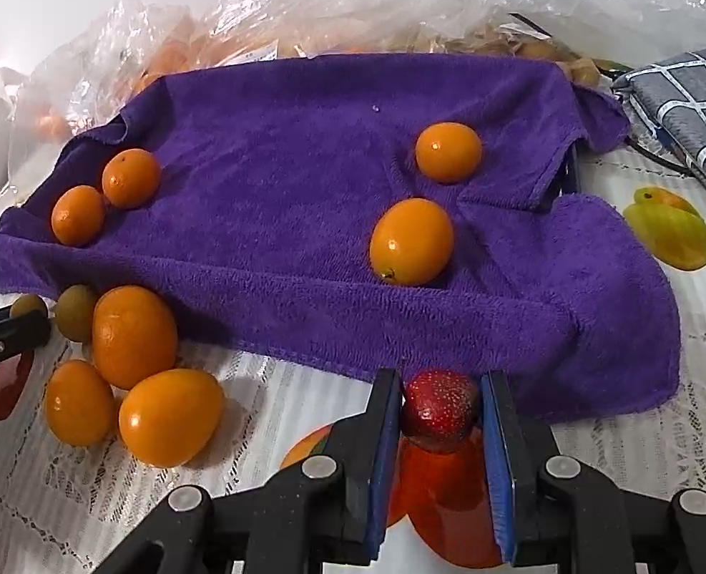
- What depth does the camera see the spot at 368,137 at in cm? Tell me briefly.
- 25.3 cm.
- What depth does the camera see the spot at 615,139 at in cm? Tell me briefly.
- 22.1 cm.
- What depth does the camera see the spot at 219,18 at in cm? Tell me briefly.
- 32.1 cm.
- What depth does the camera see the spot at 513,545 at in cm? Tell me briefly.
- 6.1 cm.
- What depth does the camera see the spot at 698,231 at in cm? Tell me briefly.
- 17.0 cm.
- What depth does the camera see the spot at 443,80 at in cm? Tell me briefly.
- 25.8 cm.
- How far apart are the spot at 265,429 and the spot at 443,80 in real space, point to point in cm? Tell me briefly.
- 22.9 cm or so.
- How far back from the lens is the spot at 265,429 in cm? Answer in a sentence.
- The spot at 265,429 sits about 15.0 cm away.
